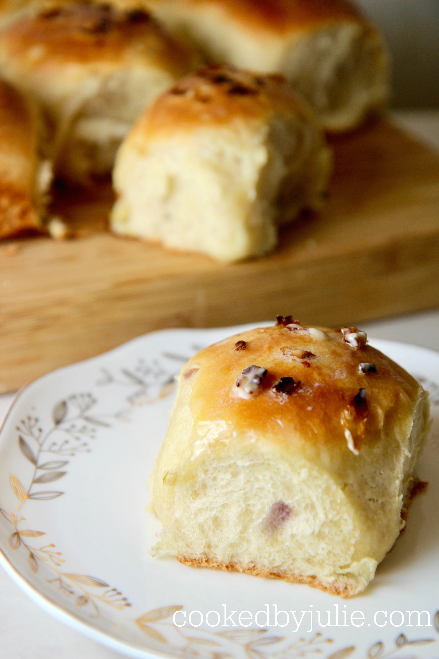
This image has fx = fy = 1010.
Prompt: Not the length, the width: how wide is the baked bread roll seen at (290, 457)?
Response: Approximately 6.8 cm.

